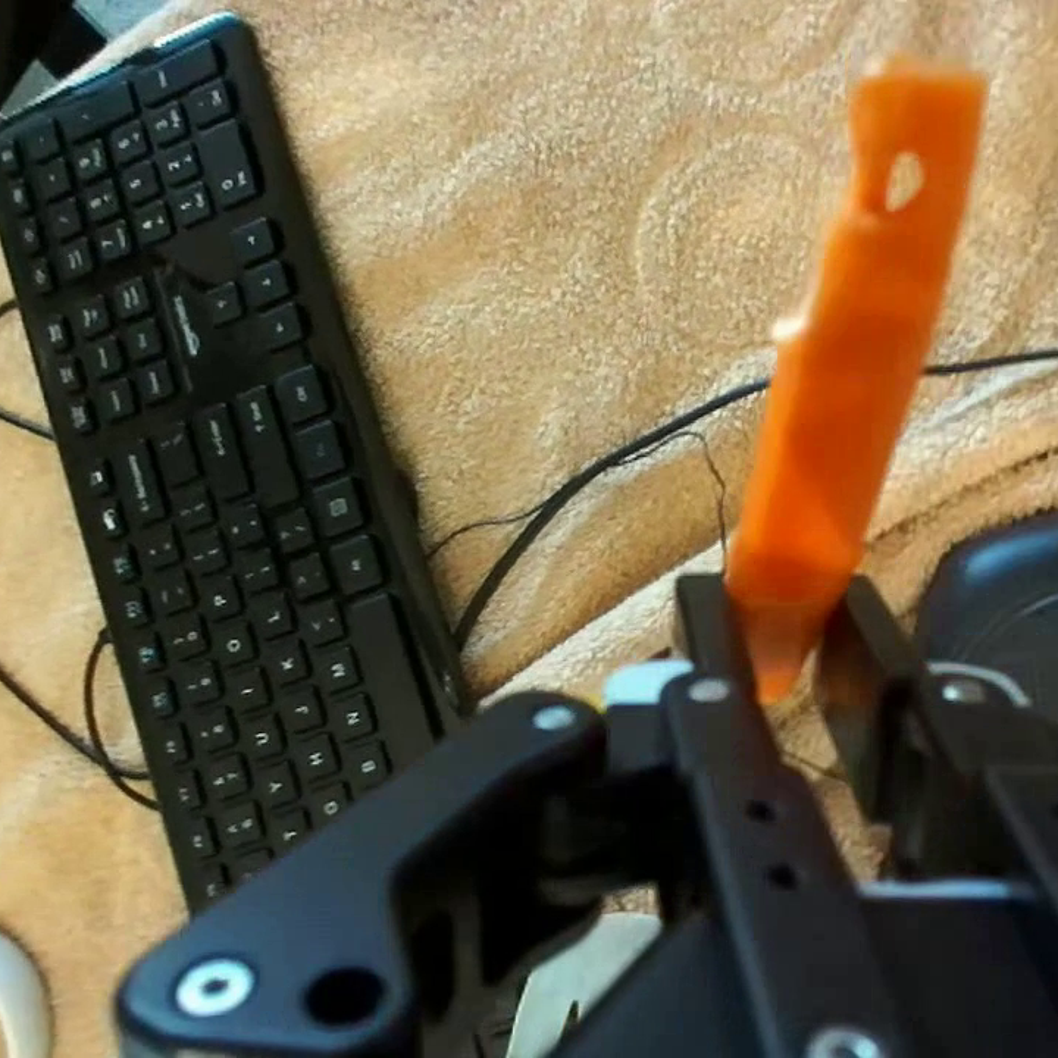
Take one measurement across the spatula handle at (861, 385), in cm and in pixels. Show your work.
Actual span ≈ 1.7 cm
Edge pixels: (776, 361), (912, 400)
Apparent span = sqrt((912 - 776)^2 + (400 - 361)^2) = 141 px
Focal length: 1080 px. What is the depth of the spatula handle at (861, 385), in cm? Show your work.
Distance from the camera = focal length * actual span / apparent span = 1080 * 1.7 / 141 = 13.0 cm
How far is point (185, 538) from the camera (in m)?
0.432
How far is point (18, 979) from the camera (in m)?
0.473
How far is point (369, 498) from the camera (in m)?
0.415
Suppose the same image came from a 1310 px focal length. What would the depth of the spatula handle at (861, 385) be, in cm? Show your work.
Distance from the camera = focal length * actual span / apparent span = 1310 * 1.7 / 141 = 15.8 cm
